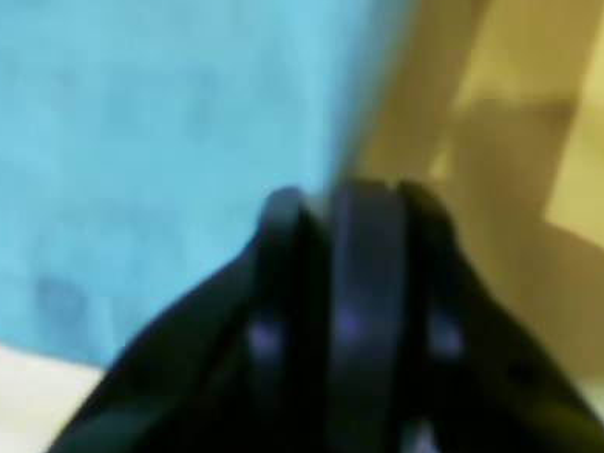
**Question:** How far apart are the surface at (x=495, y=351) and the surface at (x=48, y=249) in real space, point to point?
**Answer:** ~15.4 cm.

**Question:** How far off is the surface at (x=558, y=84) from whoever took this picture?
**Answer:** ~15.5 cm.

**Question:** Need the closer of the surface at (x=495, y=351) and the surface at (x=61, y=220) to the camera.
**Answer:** The surface at (x=495, y=351).

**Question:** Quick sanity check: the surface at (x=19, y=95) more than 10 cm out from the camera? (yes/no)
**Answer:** Yes.

